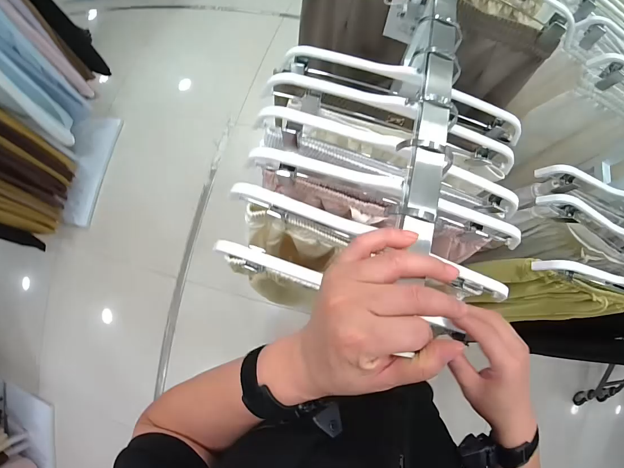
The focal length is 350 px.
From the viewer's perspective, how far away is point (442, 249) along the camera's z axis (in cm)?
47.3

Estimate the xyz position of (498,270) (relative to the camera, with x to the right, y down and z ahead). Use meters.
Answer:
(0.301, 0.055, 0.502)

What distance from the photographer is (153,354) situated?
1367mm

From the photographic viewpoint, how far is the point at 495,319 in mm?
320

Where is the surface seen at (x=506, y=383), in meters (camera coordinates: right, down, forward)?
(0.196, 0.149, 0.287)

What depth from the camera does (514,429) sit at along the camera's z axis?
0.941ft

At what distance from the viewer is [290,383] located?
263 millimetres

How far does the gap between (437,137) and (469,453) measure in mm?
336

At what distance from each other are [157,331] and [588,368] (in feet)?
7.640

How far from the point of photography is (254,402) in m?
0.276

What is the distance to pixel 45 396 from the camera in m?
1.206

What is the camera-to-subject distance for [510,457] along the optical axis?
289 millimetres

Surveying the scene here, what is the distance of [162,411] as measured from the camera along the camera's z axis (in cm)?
32.1

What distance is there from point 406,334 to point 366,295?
0.036 meters

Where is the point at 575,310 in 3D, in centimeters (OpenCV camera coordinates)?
(50.7, 14.0, 51.7)

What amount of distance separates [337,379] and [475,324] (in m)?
0.177
